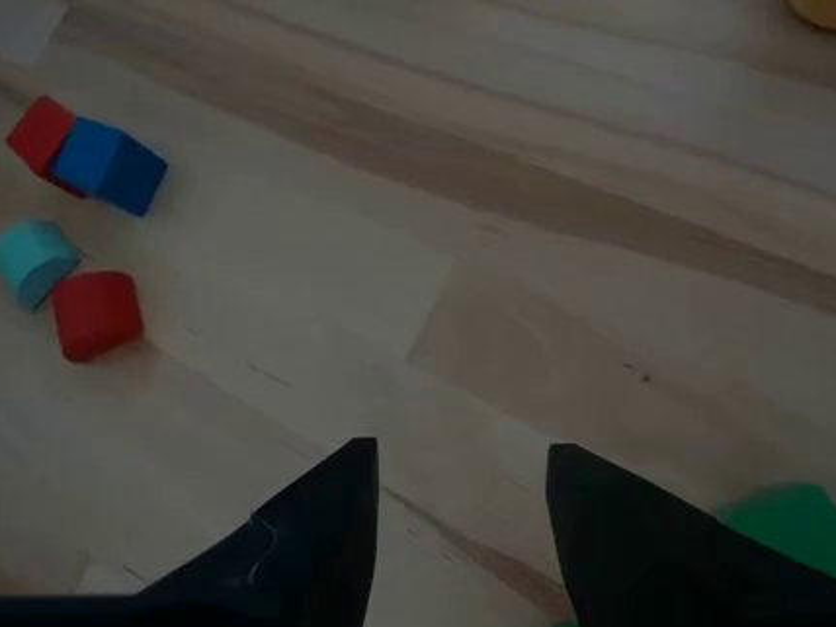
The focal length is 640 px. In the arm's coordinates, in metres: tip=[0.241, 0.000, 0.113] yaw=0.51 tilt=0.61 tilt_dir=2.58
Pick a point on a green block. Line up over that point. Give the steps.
Green block: pixel (788, 516)
Spot straight below the gripper: (550, 462)
Offset right in the image ≈ 0.068 m
Offset up in the image ≈ -0.015 m
Image right, in the arm's axes = (cos(yaw), sin(yaw)) = (cos(0.51), sin(0.51)) = (0.873, 0.488)
Image up, in the arm's axes = (-sin(yaw), cos(yaw)) = (-0.488, 0.873)
Move = offset right · image right + offset up · image up = 0.068 · (0.873, 0.488) + (-0.015) · (-0.488, 0.873) = (0.067, 0.020) m
Goal = tip + move = (0.241, 0.000) + (0.067, 0.020) = (0.308, 0.020) m
Distance to move = √(0.067² + 0.020²) = 0.070 m
Lined up to begin with (within 0.02 m)? 0.070 ≥ 0.02, so no
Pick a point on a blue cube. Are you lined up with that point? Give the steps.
Blue cube: pixel (106, 167)
Spot straight below the gripper: (550, 462)
Offset right in the image ≈ -0.184 m
Offset up in the image ≈ 0.126 m
Image right, in the arm's axes = (cos(yaw), sin(yaw)) = (cos(0.51), sin(0.51)) = (0.873, 0.488)
Image up, in the arm's axes = (-sin(yaw), cos(yaw)) = (-0.488, 0.873)
Move = offset right · image right + offset up · image up = -0.184 · (0.873, 0.488) + 0.126 · (-0.488, 0.873) = (-0.222, 0.020) m
Goal = tip + move = (0.241, 0.000) + (-0.222, 0.020) = (0.019, 0.020) m
Distance to move = √((-0.222)² + 0.020²) = 0.223 m
Lined up (within 0.02 m)? 0.223 ≥ 0.02, so no
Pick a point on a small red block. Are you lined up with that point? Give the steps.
Small red block: pixel (98, 315)
Spot straight below the gripper: (550, 462)
Offset right in the image ≈ -0.191 m
Offset up in the image ≈ 0.062 m
Image right, in the arm's axes = (cos(yaw), sin(yaw)) = (cos(0.51), sin(0.51)) = (0.873, 0.488)
Image up, in the arm's axes = (-sin(yaw), cos(yaw)) = (-0.488, 0.873)
Move = offset right · image right + offset up · image up = -0.191 · (0.873, 0.488) + 0.062 · (-0.488, 0.873) = (-0.197, -0.039) m
Goal = tip + move = (0.241, 0.000) + (-0.197, -0.039) = (0.044, -0.039) m
Distance to move = √((-0.197)² + (-0.039)²) = 0.201 m
Lined up (within 0.02 m)? 0.201 ≥ 0.02, so no
